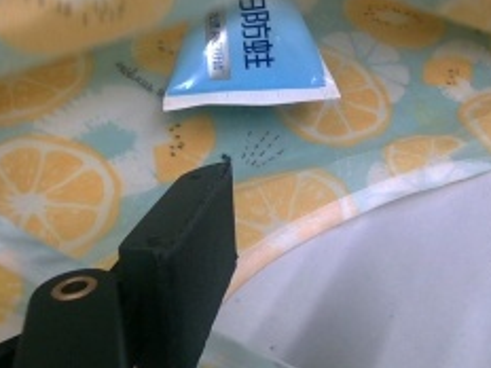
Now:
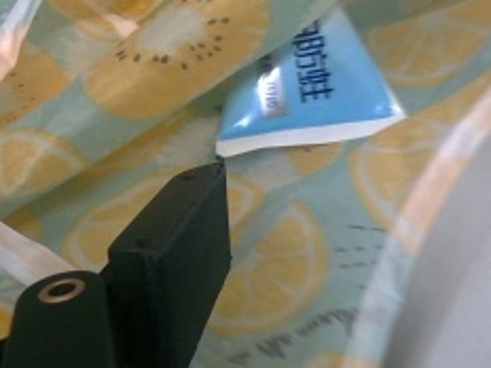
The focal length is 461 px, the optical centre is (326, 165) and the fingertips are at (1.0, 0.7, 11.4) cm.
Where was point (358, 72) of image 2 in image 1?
[297, 46]
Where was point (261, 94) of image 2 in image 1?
[208, 57]
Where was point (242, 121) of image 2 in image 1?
[189, 80]
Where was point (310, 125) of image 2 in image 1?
[252, 89]
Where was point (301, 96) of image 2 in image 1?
[245, 63]
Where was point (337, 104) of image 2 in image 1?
[277, 72]
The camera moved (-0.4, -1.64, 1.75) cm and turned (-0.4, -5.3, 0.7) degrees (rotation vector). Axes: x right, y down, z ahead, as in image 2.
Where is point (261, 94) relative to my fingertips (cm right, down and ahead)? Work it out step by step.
Same point in image 1: (208, 57)
Lens distortion: small
Without the rotation = (208, 57) rotated by (0.4, 5.3, -0.7) degrees = (251, 57)
Disparity in y = 57 - 94 = -37 px
Pixels from centre = 57 - 165 = -108 px
Depth = (focal length · move down - pixels from centre · move ahead) / disparity = (461 · (-1.64) - (-108) · 1.75) / (-37) = (-756.04 - (-189)) / (-37) = -567.04 / (-37) = 15.3 cm
Right of the camera = (x - centre x) · depth / focal length = (261 - 326) · 15.3 / 461 = -2.2 cm
Down from the camera = (y - centre y) · depth / focal length = (94 - 165) · 15.3 / 461 = -2.4 cm
From the fingertips = (right, down, depth) - fingertips = (-2.2, -2.4, 15.3) - (1.0, 0.7, 11.4) = (-3.2, -3.1, 3.9) cm
If I closed now, would that point be between the fingertips? no
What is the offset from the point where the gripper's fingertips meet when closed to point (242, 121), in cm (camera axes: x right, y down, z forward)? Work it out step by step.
Same point in image 1: (189, 80)
Lens distortion: small
Without the rotation = (189, 80) rotated by (0.4, 5.3, -0.7) degrees = (233, 80)
Disparity in y = 80 - 121 = -41 px
Pixels from centre = 80 - 165 = -85 px
Depth = (focal length · move down - pixels from centre · move ahead) / disparity = (461 · (-1.64) - (-85) · 1.75) / (-41) = (-756.04 - (-148.75)) / (-41) = -607.29 / (-41) = 14.8 cm
Right of the camera = (x - centre x) · depth / focal length = (242 - 326) · 14.8 / 461 = -2.7 cm
Down from the camera = (y - centre y) · depth / focal length = (121 - 165) · 14.8 / 461 = -1.4 cm
From the fingertips = (right, down, depth) - fingertips = (-2.7, -1.4, 14.8) - (1.0, 0.7, 11.4) = (-3.7, -2.1, 3.4) cm
If I closed now, would that point be between the fingertips? no
